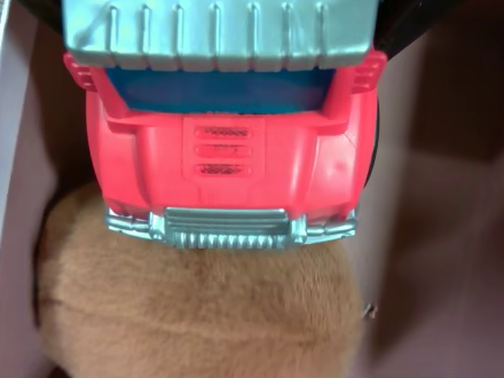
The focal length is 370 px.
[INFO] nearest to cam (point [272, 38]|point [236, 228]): point [272, 38]
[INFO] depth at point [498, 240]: 18 centimetres
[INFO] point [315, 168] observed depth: 8 centimetres
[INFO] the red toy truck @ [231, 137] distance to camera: 8 centimetres
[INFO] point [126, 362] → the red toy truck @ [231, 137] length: 6 centimetres
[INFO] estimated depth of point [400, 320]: 19 centimetres
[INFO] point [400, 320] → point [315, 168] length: 14 centimetres
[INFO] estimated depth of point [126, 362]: 9 centimetres
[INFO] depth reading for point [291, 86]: 7 centimetres
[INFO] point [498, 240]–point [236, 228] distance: 16 centimetres
